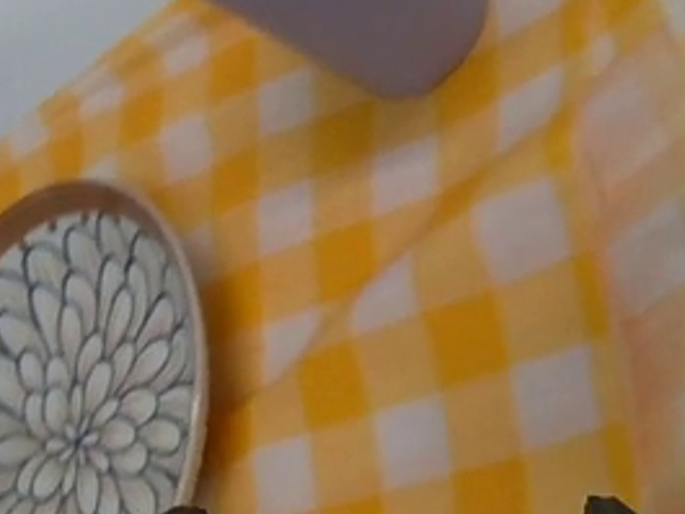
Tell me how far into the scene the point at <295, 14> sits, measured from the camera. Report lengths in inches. 12.5in.
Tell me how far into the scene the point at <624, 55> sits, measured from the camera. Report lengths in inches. 11.7in.
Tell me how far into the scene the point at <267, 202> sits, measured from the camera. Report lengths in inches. 15.4in.
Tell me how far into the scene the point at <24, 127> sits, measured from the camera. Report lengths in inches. 20.2in.
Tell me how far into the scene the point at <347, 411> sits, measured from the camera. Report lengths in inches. 12.9in.
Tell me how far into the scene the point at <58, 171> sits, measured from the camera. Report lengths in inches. 19.2in.
